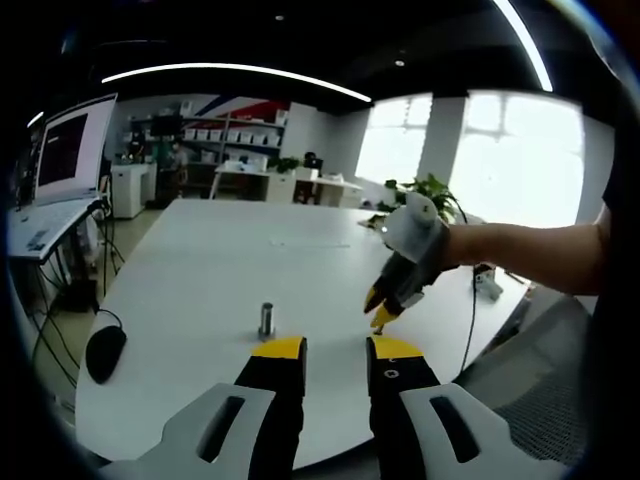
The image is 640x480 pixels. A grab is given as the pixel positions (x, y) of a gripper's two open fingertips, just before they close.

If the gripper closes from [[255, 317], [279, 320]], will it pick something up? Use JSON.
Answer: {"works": true}

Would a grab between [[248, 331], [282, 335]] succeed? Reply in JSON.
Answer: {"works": false, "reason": "misses"}

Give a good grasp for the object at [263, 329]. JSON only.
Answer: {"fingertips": [[255, 319], [279, 319]]}

